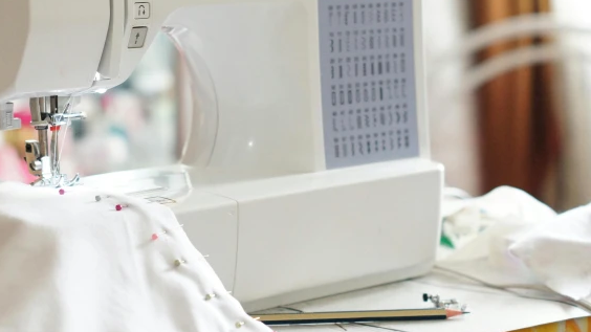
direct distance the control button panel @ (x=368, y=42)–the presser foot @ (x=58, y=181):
26.8 cm
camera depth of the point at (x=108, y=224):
89.7 cm
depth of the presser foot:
97.3 cm
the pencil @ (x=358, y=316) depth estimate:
99.2 cm
